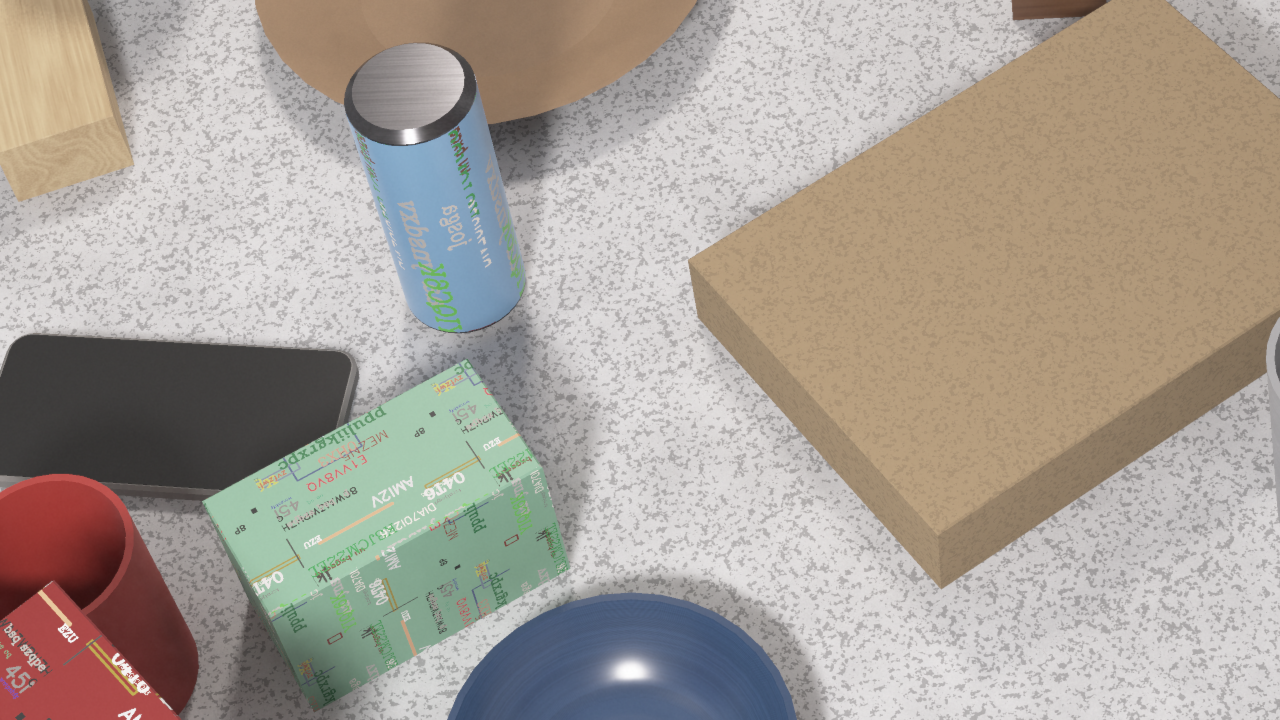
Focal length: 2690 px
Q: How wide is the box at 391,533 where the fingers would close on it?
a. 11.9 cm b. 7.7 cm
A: a.
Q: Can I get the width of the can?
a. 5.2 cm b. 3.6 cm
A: a.
